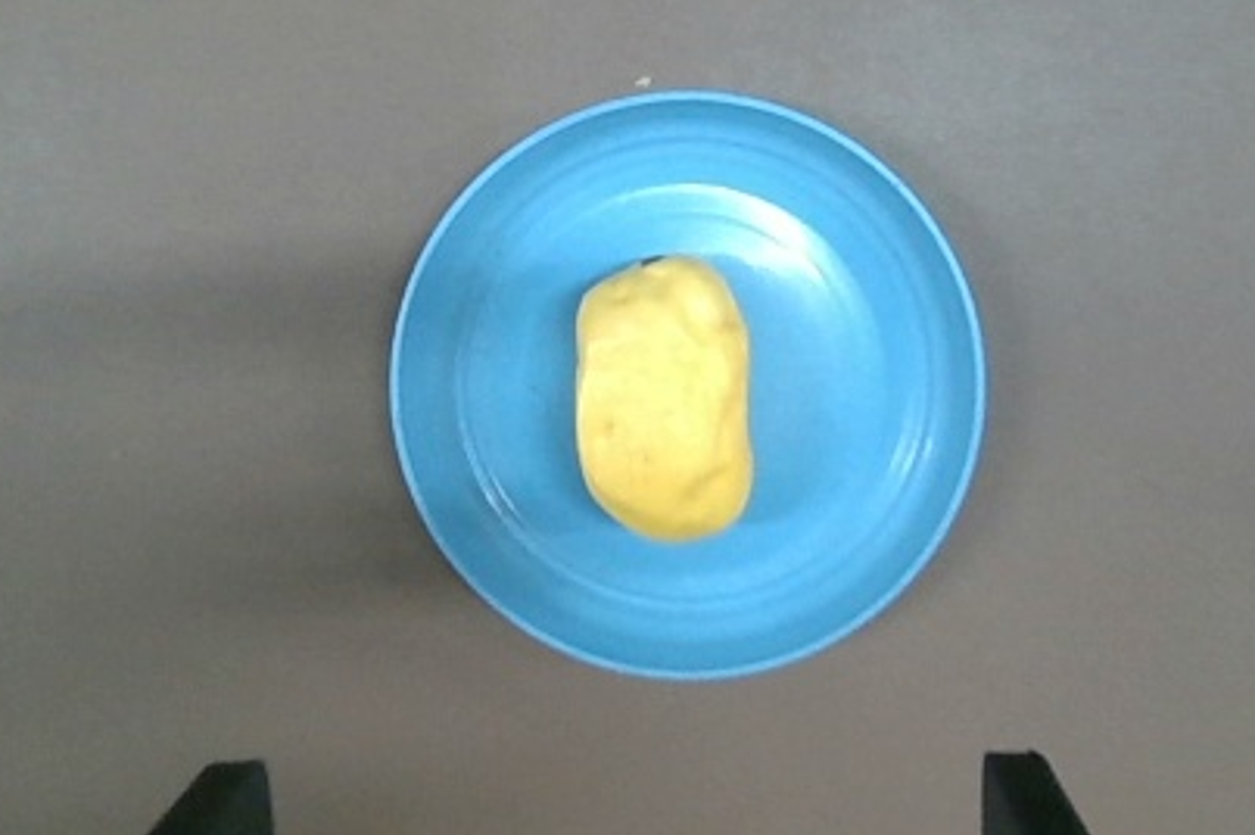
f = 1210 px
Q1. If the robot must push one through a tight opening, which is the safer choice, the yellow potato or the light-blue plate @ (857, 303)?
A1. the yellow potato

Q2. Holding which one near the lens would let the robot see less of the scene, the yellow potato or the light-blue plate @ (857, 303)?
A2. the light-blue plate

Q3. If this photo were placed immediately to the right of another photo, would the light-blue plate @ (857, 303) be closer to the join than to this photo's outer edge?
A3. no

